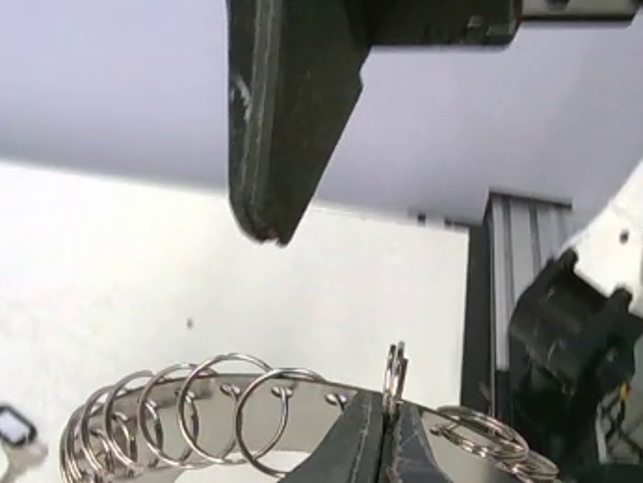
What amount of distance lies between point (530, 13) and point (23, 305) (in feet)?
1.90

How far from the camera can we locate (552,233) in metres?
0.78

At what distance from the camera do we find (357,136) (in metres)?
0.81

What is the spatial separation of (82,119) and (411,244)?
390 mm

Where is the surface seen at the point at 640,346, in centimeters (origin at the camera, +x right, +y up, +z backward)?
(29.8, -9.6, -64.8)

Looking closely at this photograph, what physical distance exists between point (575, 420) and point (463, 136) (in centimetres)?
34.8

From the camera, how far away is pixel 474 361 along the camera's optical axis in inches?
24.71

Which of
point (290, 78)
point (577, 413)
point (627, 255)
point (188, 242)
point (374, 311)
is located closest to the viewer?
point (290, 78)

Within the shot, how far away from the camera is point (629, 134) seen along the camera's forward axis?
0.74 meters

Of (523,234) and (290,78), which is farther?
(523,234)

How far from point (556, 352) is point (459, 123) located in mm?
350

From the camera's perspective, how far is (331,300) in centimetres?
68.0

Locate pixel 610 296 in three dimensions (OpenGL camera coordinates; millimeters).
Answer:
(189, -35, -460)

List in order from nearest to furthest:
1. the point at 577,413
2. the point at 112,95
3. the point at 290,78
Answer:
the point at 290,78 < the point at 577,413 < the point at 112,95

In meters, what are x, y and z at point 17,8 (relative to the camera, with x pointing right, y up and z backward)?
(-0.295, 0.226, -0.788)

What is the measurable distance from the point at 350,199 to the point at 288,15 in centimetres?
70.9

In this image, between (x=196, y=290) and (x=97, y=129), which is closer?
(x=196, y=290)

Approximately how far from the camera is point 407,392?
1.952 ft

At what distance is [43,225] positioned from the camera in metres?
0.75

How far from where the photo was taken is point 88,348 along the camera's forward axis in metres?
0.62

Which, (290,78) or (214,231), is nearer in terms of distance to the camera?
(290,78)

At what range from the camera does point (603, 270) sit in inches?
18.33

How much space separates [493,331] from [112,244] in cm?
37.1
